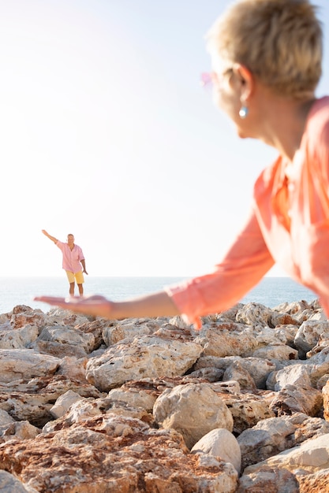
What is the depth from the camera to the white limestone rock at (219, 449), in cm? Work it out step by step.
Edges: (192, 447), (240, 470)
Physical size across the view ≈ 31.1 cm
Size in the image = √((240 − 192)² + (470 − 447)²) = 53 px
Focal length ≈ 540 px
Depth = focal length × physical size ÷ size in the image = 540 × 31.1 ÷ 53 = 316.9 cm
